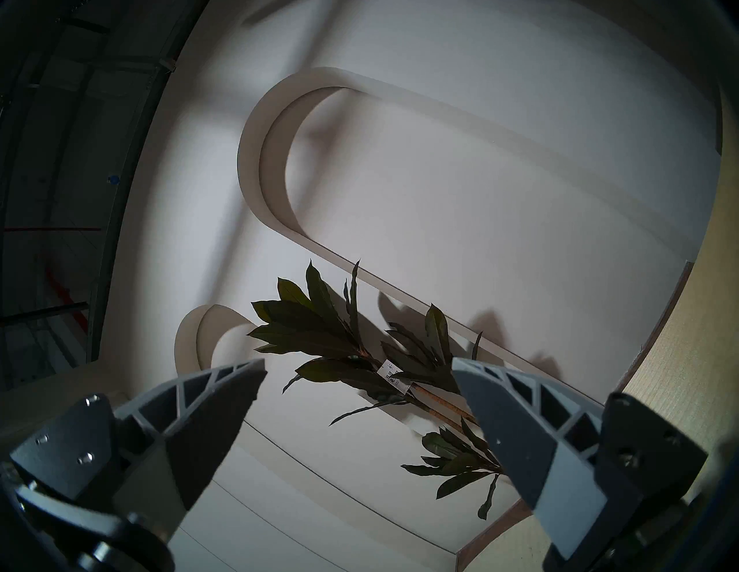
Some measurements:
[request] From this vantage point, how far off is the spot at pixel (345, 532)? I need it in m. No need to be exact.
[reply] I'd estimate 1.45 meters.
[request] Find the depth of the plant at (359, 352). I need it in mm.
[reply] Depth: 1039 millimeters.
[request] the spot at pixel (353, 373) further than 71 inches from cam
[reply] No.
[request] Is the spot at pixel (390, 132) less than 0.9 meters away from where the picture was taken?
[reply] No.
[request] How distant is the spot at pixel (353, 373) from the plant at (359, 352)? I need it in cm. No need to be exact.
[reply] 8 centimeters or so.
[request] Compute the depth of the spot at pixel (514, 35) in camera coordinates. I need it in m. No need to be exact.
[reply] About 0.91 meters.
